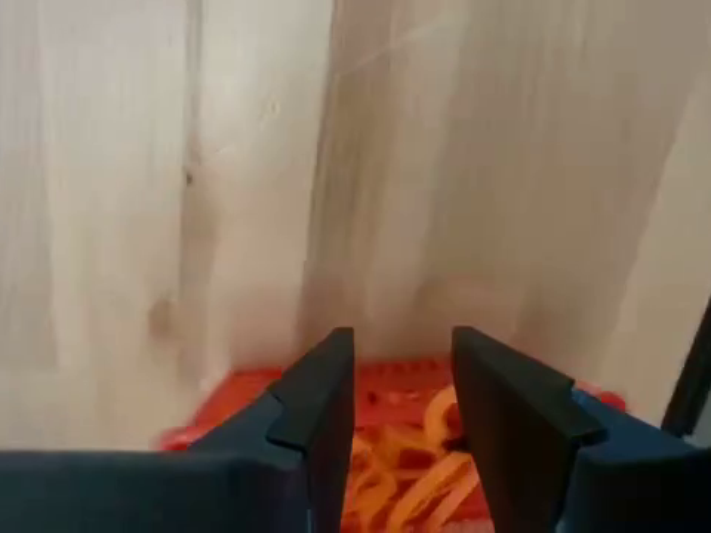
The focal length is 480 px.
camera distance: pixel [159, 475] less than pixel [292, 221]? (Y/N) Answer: Y
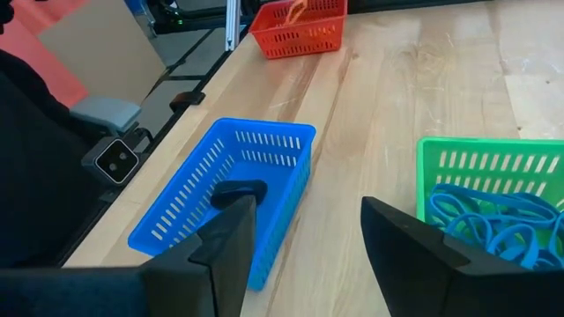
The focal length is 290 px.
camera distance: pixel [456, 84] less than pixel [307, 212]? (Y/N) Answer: N
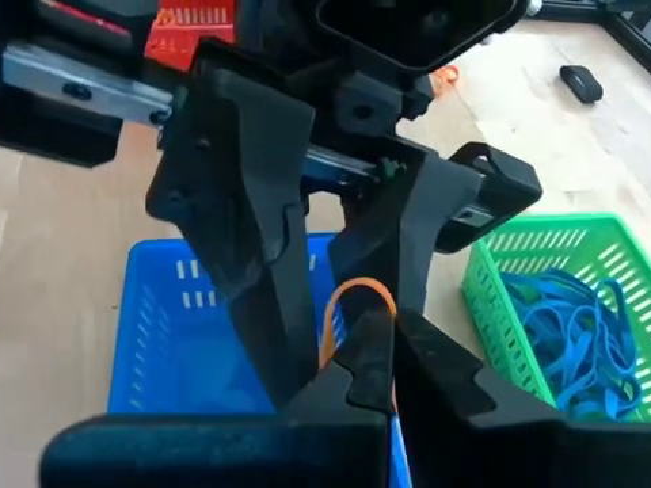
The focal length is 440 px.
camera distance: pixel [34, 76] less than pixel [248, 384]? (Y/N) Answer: Y
